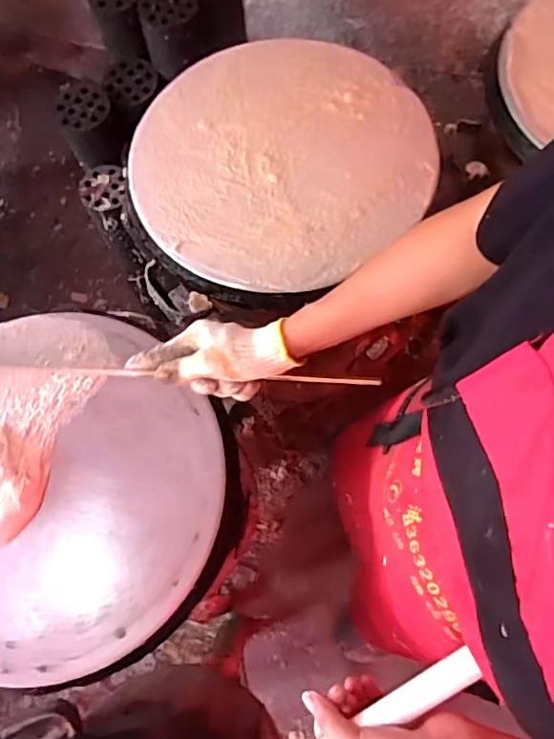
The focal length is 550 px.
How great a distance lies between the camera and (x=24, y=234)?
1617mm

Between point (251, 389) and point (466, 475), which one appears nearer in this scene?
point (466, 475)

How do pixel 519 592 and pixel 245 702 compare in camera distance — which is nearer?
pixel 519 592

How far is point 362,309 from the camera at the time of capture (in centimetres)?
49.2

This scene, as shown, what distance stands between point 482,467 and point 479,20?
1381mm

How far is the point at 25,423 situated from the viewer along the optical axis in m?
0.590

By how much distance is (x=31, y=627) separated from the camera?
0.537 meters

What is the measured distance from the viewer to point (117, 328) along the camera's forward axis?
624mm

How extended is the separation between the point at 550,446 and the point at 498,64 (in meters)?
0.679

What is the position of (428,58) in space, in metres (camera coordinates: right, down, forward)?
(0.391, -0.804, 1.415)

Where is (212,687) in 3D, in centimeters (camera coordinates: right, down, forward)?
(-10.5, 51.8, 88.9)

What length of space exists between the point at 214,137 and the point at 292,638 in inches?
44.05

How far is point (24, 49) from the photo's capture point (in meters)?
1.751

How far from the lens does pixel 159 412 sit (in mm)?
596

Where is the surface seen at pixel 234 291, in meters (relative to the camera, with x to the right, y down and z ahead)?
(-0.049, -0.090, 0.634)

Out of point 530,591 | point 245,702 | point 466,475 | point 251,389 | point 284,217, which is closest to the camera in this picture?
point 530,591

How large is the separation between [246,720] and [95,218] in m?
0.907

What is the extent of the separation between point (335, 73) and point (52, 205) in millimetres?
1206

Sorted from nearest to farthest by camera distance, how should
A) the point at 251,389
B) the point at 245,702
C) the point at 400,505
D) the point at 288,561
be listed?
the point at 400,505 → the point at 251,389 → the point at 245,702 → the point at 288,561

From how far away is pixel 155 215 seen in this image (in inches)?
26.11

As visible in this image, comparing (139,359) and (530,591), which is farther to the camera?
(139,359)

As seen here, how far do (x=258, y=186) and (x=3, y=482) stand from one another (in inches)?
16.99

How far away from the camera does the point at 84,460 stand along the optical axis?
22.87 inches
